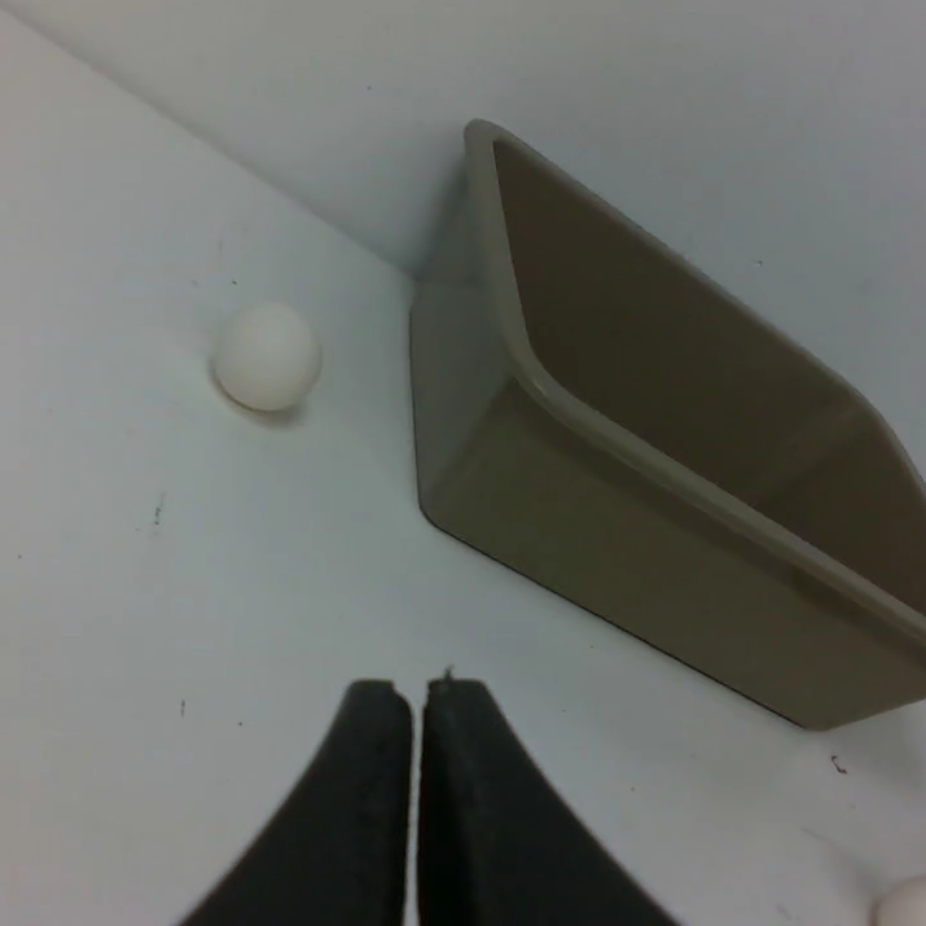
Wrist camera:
Which side, right or left, should the arm veer to deliberately nudge the ball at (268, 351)? left
Which way should I slide the crop box to centre the bin at (654, 457), right or left? right
Which way, right or left, is the correct direction to pan the camera to centre the bin at (654, 457)? right
